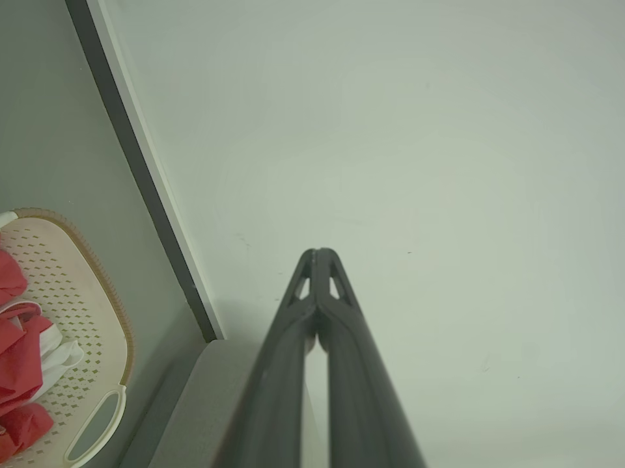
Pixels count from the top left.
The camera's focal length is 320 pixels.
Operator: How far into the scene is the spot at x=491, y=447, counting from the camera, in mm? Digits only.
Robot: 903
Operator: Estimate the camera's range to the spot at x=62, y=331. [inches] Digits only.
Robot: 17
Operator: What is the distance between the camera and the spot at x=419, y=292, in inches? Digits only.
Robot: 29
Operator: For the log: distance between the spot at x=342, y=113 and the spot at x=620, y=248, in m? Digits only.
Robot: 0.62
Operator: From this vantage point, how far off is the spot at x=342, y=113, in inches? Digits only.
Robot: 23
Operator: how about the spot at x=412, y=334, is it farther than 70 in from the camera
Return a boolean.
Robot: False
